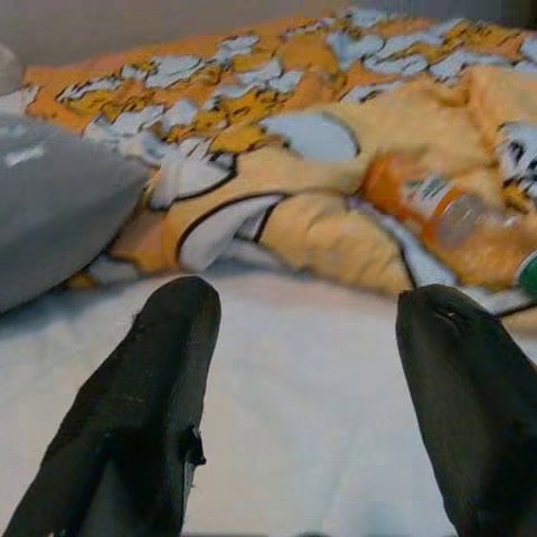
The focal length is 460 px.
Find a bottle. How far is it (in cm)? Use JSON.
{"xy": [483, 243], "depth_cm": 32.5}
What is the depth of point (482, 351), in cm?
7.0
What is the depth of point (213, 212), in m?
0.357
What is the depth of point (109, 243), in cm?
39.7
